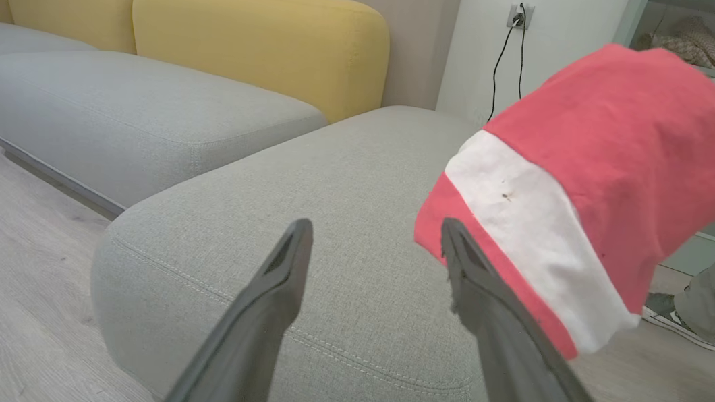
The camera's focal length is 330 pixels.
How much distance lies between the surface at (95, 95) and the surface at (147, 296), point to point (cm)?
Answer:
75.2 cm
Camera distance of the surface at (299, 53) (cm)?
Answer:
115.1 cm
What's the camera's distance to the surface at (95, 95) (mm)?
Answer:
885 mm
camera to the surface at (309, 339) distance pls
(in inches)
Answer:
13.8 in
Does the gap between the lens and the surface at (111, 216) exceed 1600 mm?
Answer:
no
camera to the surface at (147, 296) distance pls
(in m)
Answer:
0.415 m
